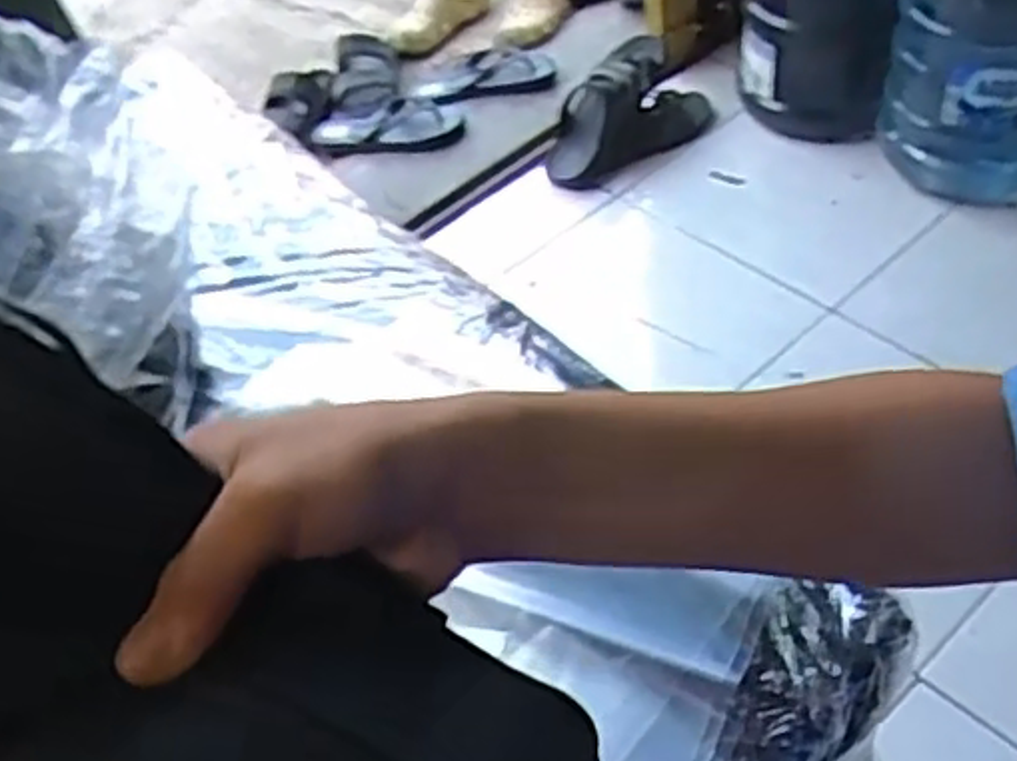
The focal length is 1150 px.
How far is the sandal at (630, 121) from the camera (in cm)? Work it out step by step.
Opposite edges: (556, 185), (679, 89)
Actual size ≈ 24.7 cm
Size in pixels = √((679 - 556)² + (185 - 89)²) = 156 px
Distance from the camera = focal length × actual size / size in pixels = 1150 × 24.7 / 156 = 182.1 cm
